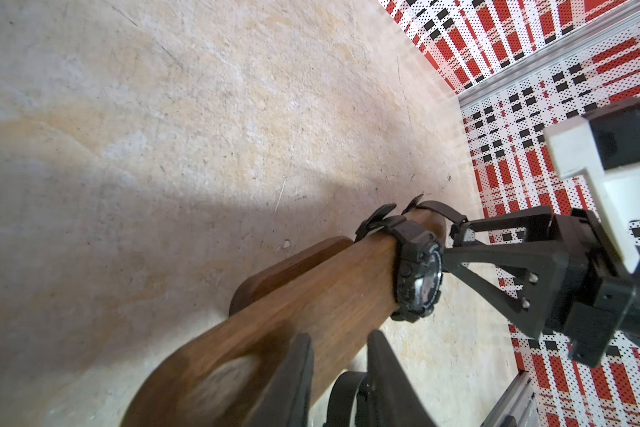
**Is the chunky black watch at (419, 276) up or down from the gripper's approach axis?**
down

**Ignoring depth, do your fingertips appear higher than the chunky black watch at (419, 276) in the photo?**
no

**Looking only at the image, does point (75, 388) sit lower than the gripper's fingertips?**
yes

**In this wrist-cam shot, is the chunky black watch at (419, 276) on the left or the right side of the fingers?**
right

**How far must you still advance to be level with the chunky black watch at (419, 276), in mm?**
57mm

